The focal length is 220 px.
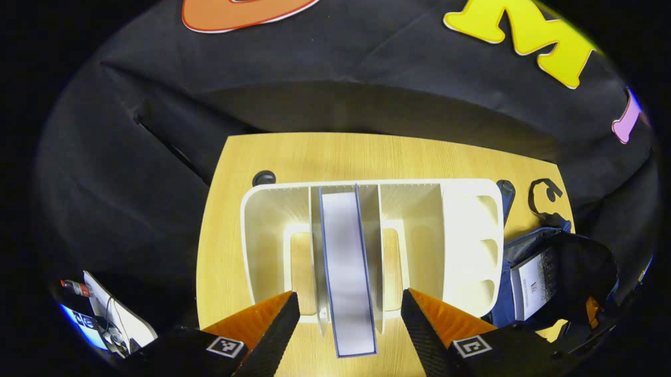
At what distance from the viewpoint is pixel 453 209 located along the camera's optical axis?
23.6cm

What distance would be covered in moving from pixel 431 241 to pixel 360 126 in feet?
1.166

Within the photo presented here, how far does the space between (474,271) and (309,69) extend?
0.466 meters

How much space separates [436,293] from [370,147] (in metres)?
0.395

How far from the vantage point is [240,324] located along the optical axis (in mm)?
82

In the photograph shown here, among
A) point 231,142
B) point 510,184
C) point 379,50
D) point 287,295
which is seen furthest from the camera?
point 231,142

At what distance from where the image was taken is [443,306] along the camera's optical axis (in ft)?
0.319

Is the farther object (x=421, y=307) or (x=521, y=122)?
(x=521, y=122)

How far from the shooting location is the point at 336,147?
509 mm

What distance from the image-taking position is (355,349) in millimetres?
130

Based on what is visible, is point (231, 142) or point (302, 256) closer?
point (302, 256)

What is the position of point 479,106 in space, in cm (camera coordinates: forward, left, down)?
(34.4, -30.3, -21.4)

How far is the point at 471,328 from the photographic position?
6.5 centimetres

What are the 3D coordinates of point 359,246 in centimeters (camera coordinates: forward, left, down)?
(17.0, -2.0, 5.5)

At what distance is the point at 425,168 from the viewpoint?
1.547ft

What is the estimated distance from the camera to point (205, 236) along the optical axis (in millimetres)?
406

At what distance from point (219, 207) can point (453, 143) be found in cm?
62.8

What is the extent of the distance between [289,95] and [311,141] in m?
0.154

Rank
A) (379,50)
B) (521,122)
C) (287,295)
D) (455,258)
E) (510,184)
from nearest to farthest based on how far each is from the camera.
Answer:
(287,295), (455,258), (379,50), (521,122), (510,184)

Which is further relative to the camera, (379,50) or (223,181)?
(223,181)

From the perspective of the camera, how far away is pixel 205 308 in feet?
1.068

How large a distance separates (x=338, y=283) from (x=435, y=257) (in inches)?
6.77

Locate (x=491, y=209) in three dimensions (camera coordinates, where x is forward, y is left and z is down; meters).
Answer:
(0.237, -0.220, 0.028)
